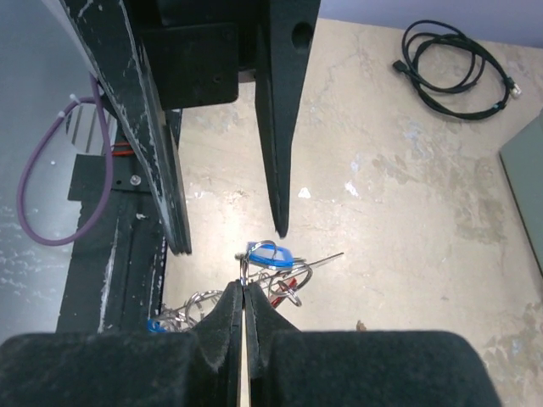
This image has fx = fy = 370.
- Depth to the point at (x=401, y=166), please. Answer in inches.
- 22.3 in
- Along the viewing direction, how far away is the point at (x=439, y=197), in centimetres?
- 56.0 cm
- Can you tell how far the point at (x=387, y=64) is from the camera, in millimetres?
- 637 mm
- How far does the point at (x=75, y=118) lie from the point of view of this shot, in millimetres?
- 488 mm
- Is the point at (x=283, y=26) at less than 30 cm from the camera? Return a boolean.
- true
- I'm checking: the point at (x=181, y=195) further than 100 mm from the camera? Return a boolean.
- true
